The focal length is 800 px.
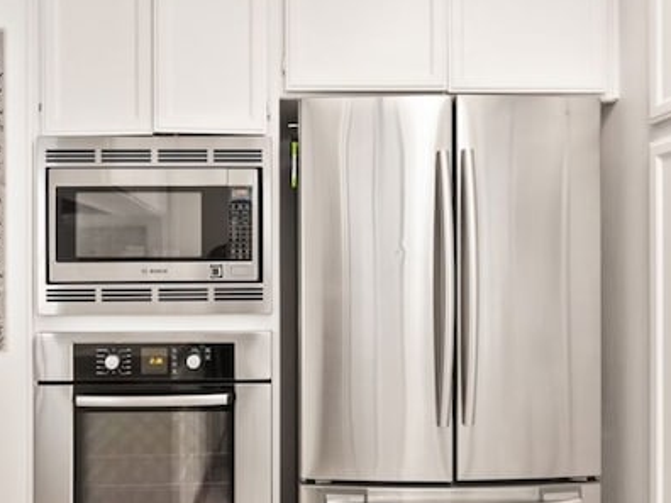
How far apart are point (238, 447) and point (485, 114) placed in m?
1.13

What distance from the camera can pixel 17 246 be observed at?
7.09 ft

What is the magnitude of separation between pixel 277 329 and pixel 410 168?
577 millimetres

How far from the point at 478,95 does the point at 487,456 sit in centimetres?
99

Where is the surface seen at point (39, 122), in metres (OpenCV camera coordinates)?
(-0.82, -0.36, 2.18)

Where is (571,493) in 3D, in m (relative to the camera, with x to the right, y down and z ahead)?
(0.65, 0.67, 2.20)

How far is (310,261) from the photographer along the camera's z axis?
217 cm

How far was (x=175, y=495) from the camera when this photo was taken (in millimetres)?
2150

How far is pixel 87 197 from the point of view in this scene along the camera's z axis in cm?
219

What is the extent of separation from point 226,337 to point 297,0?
37.7 inches

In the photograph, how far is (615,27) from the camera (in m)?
2.32

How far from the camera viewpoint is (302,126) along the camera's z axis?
2.20 metres

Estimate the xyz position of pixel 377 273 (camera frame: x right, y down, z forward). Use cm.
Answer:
(11, 6, 217)

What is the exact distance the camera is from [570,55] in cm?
231

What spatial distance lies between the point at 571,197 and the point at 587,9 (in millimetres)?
540

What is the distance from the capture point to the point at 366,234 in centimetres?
218

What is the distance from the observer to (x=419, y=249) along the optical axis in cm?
218

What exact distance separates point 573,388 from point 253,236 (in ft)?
3.20
